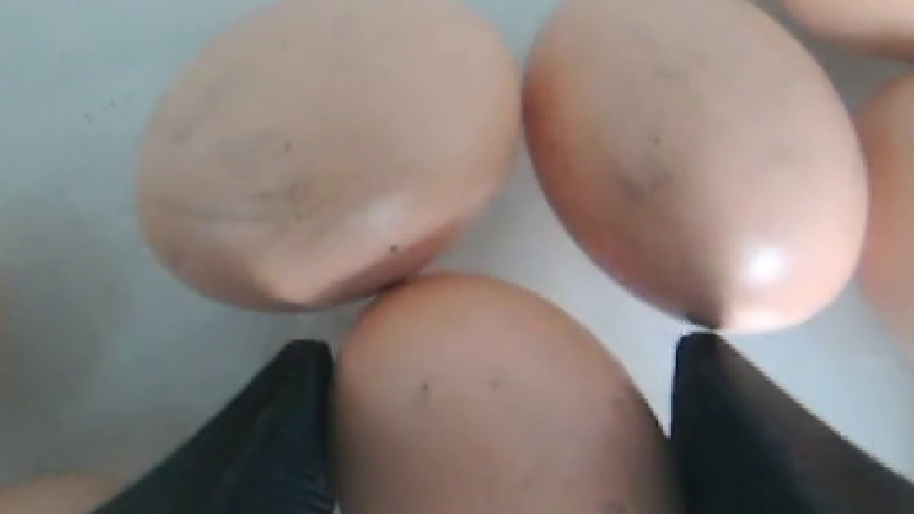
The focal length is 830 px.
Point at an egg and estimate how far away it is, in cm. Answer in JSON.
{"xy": [503, 462], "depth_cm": 9.3}
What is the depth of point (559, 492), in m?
0.092
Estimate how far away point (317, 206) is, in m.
0.102
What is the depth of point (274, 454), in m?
0.089
